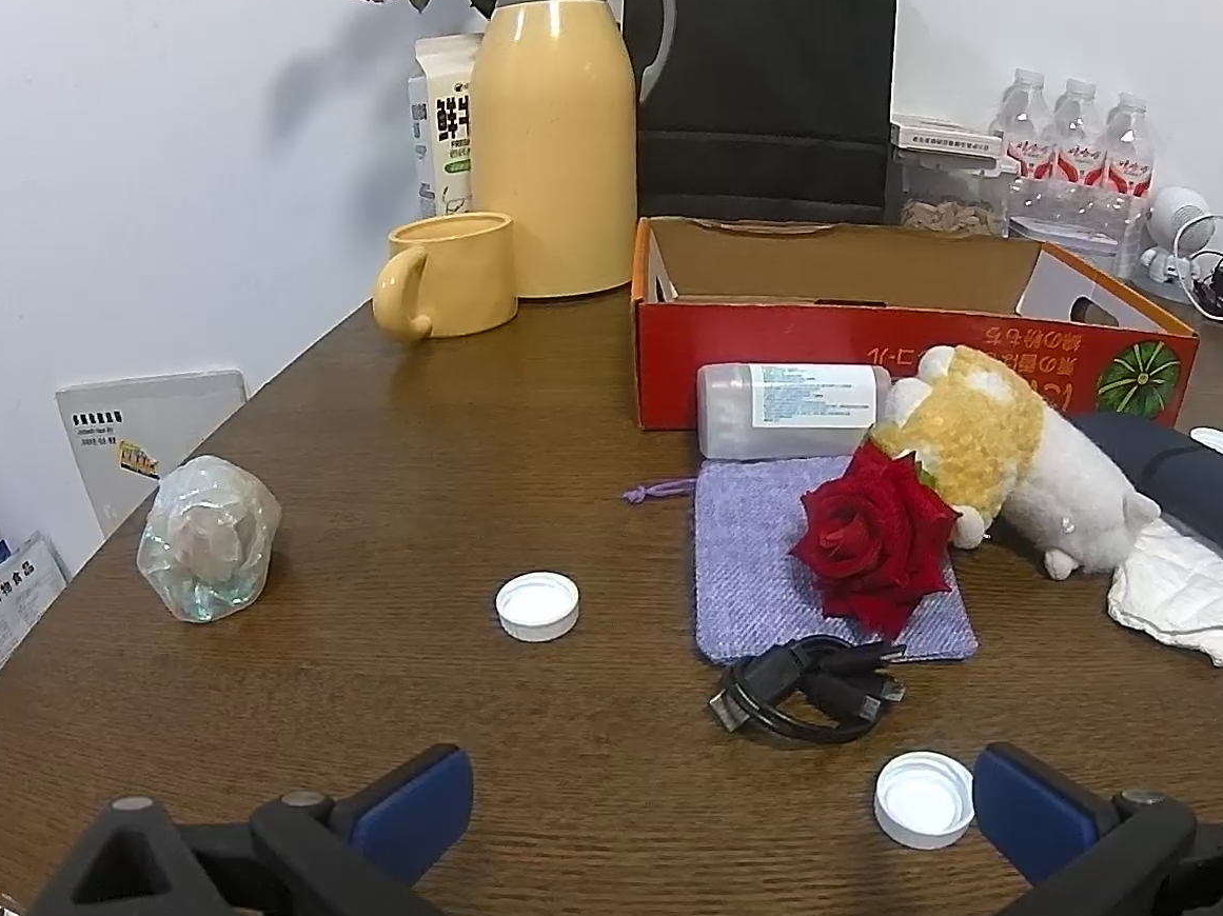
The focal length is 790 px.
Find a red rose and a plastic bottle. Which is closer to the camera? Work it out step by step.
Red rose: pixel (878, 531), depth ≈ 24.4 cm
Plastic bottle: pixel (767, 412), depth ≈ 33.0 cm
Depths: 24.4 < 33.0
Closer: red rose
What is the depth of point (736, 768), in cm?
23.0
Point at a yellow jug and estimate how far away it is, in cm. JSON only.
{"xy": [550, 79], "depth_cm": 50.2}
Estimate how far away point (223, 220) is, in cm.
79.0
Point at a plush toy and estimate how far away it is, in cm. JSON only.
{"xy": [994, 450], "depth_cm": 26.5}
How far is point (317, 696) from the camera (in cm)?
24.4
